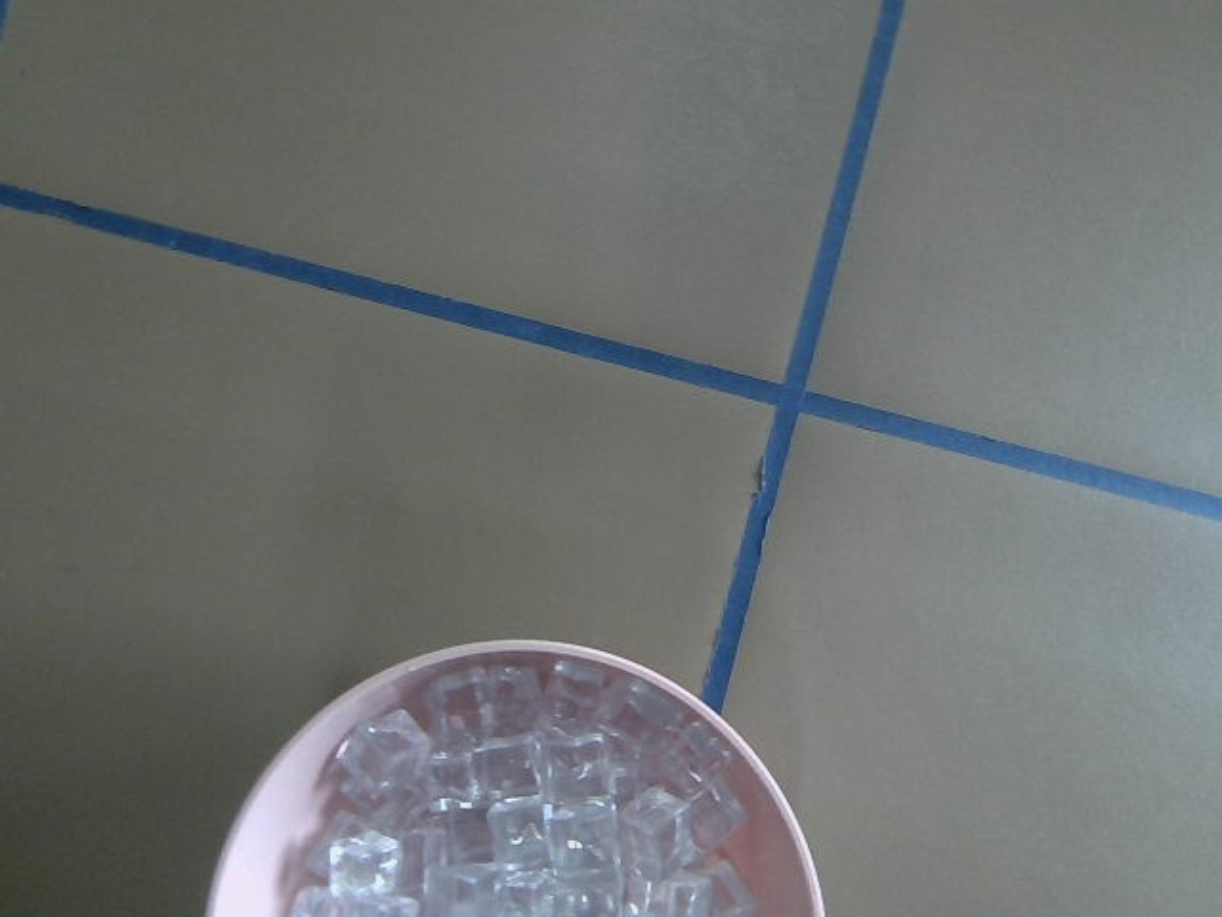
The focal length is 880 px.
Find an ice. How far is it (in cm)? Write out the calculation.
Pixel: (384, 753)
Endpoints: (363, 722), (398, 781)
Size in pixels = sqrt((398 - 363)**2 + (781 - 722)**2) = 69 px
Physical size ~ 2.6 cm
Depth = focal length * physical size / size in pixels = 880 * 2.6 / 69 = 33.2 cm
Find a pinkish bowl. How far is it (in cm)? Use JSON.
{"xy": [294, 797], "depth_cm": 31.8}
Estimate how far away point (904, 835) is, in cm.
38.3
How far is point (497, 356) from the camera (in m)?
0.400
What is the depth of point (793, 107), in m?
0.408
